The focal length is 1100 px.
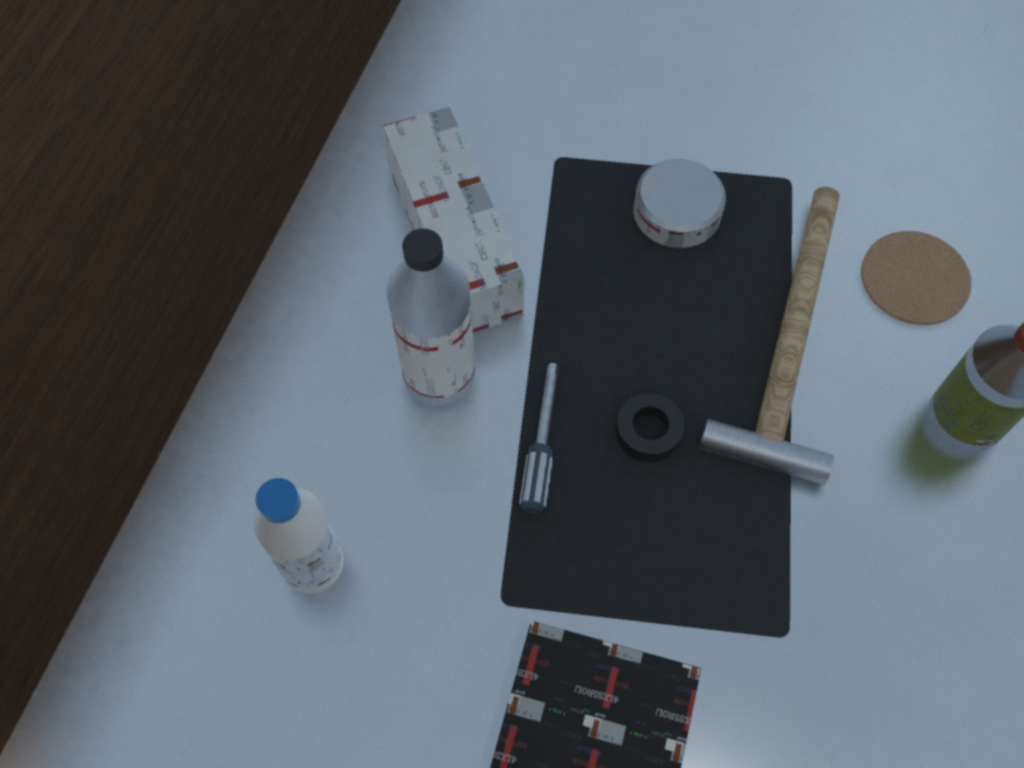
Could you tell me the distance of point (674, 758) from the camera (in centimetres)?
82.7

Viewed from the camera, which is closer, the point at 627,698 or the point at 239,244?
the point at 627,698

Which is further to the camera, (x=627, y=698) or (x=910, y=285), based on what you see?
(x=910, y=285)

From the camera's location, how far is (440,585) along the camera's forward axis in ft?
2.985

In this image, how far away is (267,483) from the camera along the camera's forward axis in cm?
78.5

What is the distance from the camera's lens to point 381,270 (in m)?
1.046

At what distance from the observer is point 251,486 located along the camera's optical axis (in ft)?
3.112

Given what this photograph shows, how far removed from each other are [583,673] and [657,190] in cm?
45.8

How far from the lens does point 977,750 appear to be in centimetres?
85.2

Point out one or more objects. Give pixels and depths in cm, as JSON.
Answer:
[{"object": "can", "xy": [679, 203], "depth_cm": 103.8}]

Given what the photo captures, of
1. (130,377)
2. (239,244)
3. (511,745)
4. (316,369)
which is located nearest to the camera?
(511,745)

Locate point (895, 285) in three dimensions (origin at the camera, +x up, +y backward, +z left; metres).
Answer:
(0.093, -1.034, -0.361)

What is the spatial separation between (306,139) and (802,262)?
0.737 meters

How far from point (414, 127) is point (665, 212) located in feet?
0.816

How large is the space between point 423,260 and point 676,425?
0.933 feet

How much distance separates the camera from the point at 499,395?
3.239 ft

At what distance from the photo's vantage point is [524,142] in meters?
1.114

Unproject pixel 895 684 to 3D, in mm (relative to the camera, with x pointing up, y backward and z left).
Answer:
(-239, -874, -305)
